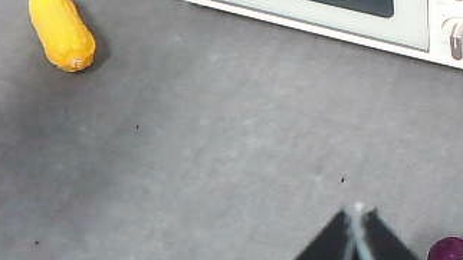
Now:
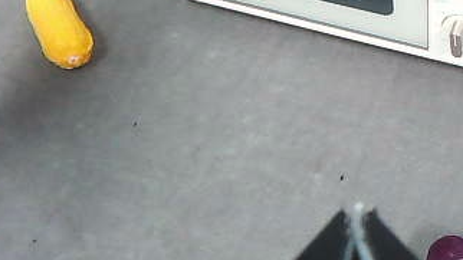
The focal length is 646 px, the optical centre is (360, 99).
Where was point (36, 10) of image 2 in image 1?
[39, 14]
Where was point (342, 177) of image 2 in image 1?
[343, 179]
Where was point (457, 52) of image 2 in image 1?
[458, 54]
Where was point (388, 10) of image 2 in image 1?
[389, 13]
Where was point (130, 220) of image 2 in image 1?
[131, 222]
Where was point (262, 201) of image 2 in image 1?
[263, 203]
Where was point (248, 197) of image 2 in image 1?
[249, 199]
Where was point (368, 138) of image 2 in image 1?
[369, 140]
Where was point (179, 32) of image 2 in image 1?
[180, 35]
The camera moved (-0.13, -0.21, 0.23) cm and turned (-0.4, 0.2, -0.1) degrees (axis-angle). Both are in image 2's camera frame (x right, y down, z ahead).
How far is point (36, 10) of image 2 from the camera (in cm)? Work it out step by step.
Same point in image 1: (39, 14)
Lens distortion: small
Corrected for the turn = (39, 14) rotated by (0.4, -0.2, 0.1) degrees = (36, 9)
Shift in y = 9 - 10 = -1 px, too small to triangulate
Depth by eye ≈ 68.8 cm
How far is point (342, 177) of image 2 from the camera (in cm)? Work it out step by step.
Same point in image 1: (343, 179)
Lens distortion: small
Corrected for the turn = (343, 179) rotated by (0.4, -0.2, 0.1) degrees = (341, 174)
Shift in y = 174 - 177 = -3 px, too small to triangulate
Depth by eye ≈ 58.5 cm
